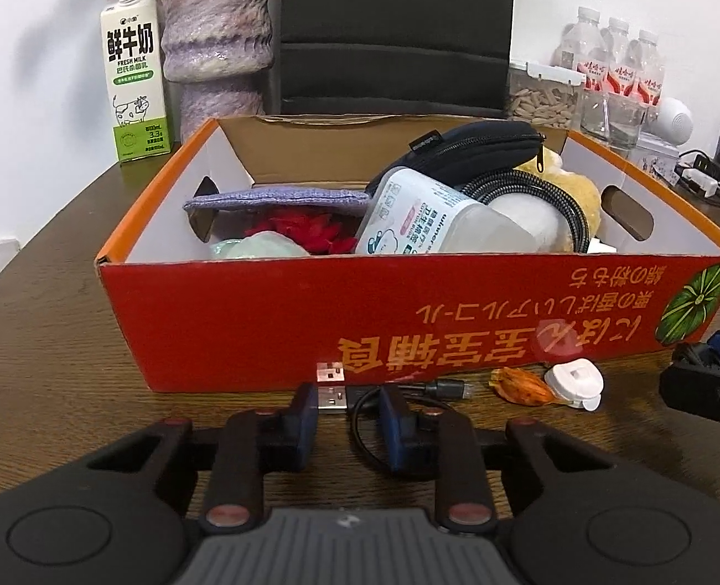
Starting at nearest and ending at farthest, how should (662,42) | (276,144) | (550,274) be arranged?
(550,274) < (276,144) < (662,42)

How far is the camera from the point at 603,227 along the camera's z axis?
299mm

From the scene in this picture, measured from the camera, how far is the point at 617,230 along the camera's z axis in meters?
0.28

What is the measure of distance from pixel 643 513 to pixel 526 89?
0.49m

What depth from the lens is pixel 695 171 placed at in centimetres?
49.3

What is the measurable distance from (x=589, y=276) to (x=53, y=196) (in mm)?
779

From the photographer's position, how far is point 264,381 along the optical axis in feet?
0.56

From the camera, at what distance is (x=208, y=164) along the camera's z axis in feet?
0.86

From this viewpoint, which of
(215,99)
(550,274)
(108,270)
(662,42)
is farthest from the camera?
(662,42)

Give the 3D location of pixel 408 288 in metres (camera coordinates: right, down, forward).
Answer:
(0.017, -0.001, 0.146)

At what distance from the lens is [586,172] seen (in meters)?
0.32

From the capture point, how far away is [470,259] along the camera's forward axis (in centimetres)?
14.0

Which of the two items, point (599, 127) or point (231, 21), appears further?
point (599, 127)

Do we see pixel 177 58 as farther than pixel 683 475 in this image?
Yes

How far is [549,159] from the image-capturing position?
284 millimetres

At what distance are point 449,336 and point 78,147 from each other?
0.67 metres

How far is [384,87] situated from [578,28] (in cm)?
31.6

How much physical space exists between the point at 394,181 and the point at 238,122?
0.582ft

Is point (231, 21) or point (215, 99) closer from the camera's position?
point (231, 21)

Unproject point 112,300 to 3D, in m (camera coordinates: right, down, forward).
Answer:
(-0.093, 0.003, 0.136)

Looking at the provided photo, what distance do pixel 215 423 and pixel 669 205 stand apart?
313 mm

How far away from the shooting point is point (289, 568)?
47 mm

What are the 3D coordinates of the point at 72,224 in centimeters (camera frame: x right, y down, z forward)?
(-26.9, -6.4, 31.6)
